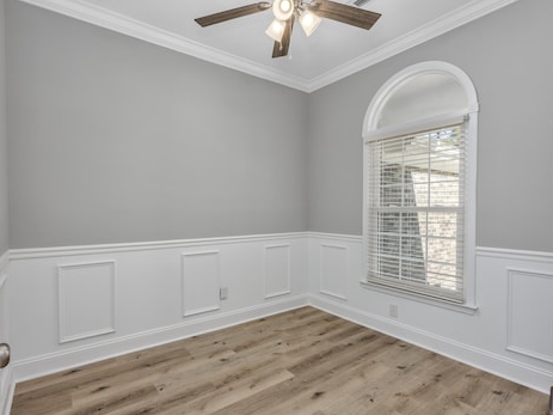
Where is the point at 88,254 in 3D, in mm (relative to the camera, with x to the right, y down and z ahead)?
(-1516, 376, 2243)

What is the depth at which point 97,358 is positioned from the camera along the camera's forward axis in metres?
2.23

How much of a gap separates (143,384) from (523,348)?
2691 millimetres

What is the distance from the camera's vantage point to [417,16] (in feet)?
8.44

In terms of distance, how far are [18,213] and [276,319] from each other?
2.52 meters

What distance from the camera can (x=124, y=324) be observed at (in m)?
2.38

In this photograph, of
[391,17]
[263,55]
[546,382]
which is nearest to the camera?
[546,382]

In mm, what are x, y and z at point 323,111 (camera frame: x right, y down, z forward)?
(540, -1149, 3661)

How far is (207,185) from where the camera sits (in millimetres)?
2940

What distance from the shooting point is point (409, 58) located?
9.42ft

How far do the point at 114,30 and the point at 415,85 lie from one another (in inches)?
123

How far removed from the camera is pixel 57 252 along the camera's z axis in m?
2.10

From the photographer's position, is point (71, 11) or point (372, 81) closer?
point (71, 11)

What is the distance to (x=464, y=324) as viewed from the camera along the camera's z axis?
2.49 meters

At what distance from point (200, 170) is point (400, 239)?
2.07 meters

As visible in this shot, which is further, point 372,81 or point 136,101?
point 372,81

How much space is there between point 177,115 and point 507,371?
11.0 feet

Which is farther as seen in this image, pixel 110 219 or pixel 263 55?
pixel 263 55

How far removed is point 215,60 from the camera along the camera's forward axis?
118 inches

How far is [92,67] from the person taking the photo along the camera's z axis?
7.51 feet

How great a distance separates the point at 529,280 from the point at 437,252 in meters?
0.63

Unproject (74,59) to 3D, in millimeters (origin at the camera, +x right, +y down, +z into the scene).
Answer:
(-1586, -1156, 2214)

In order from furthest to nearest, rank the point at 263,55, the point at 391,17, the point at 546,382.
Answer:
the point at 263,55 > the point at 391,17 > the point at 546,382
